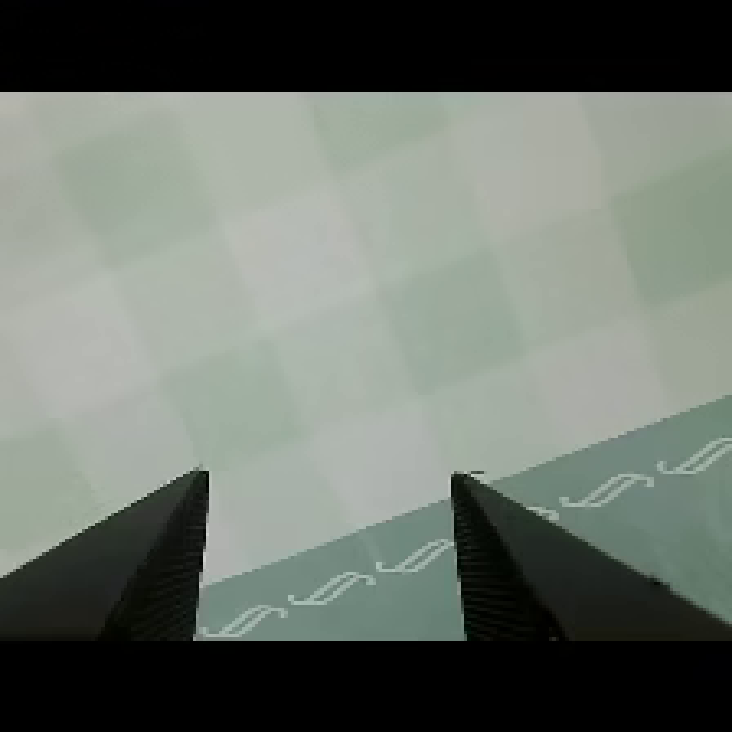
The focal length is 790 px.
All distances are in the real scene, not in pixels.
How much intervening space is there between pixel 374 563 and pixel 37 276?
0.152 meters

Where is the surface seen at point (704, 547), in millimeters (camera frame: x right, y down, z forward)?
(130, 61, 282)

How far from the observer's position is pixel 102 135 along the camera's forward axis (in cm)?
24.3

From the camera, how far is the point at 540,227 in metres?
0.250

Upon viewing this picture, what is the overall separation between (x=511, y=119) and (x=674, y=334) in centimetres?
9.0

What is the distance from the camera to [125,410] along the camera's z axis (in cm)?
26.8

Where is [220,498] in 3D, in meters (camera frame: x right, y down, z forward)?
(-0.042, 0.042, 0.276)

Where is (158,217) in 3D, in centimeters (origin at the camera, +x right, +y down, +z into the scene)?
(-5.8, -5.1, 25.0)

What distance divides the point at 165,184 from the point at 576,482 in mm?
171

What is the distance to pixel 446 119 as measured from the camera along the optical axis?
0.241 m

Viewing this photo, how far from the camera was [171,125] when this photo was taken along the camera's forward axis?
0.242 metres

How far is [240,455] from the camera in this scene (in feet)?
0.893

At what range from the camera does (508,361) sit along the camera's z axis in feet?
0.862

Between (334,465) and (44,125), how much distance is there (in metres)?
0.144

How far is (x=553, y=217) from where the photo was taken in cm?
24.9

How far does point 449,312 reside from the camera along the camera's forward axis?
10.16 inches

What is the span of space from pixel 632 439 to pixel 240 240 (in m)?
0.149

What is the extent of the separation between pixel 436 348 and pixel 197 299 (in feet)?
0.263
